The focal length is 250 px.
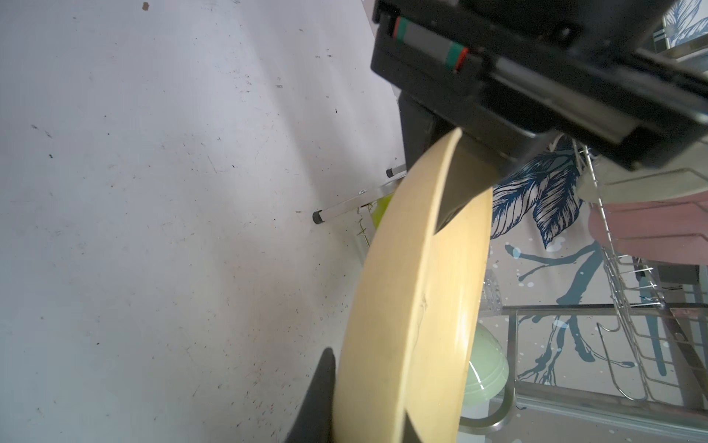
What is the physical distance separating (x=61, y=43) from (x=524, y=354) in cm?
100.2

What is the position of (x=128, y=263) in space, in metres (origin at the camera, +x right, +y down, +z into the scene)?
(-0.164, 0.031, 0.182)

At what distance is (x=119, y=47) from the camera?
0.20m

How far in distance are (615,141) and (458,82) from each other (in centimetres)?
4.3

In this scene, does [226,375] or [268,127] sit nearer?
[226,375]

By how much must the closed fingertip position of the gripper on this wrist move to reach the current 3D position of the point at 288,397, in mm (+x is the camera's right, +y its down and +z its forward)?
(-65, 121, 159)

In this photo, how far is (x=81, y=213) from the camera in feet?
0.55

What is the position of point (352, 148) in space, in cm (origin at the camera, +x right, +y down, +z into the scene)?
(-0.1, -11.2, 42.7)

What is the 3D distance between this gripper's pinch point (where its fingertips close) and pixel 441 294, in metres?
0.11

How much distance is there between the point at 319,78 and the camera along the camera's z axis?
397 millimetres

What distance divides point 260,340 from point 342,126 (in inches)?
12.47

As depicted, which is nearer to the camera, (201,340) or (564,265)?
(201,340)

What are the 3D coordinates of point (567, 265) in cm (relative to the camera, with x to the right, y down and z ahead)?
(50.7, 10.4, 58.8)

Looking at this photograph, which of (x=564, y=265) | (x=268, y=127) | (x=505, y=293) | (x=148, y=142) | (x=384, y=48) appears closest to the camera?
(x=384, y=48)

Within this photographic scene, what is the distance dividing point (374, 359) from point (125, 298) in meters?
0.21

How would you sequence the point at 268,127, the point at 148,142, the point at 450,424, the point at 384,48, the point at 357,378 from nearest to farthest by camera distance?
the point at 357,378
the point at 384,48
the point at 450,424
the point at 148,142
the point at 268,127

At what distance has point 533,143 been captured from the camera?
76 mm

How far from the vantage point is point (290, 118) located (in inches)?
13.09

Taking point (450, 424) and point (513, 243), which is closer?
point (450, 424)

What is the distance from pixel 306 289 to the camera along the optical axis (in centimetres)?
29.6

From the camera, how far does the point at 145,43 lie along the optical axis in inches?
8.62

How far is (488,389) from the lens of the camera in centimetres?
30.4

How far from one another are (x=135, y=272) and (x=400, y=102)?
0.21m

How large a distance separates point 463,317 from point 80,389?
25.9cm

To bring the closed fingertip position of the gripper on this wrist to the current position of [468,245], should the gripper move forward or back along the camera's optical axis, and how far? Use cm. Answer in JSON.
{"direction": "forward", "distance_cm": 9.0}

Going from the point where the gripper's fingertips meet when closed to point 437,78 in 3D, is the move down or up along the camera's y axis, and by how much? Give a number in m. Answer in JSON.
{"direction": "up", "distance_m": 0.095}

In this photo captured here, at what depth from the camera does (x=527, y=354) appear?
0.70 metres
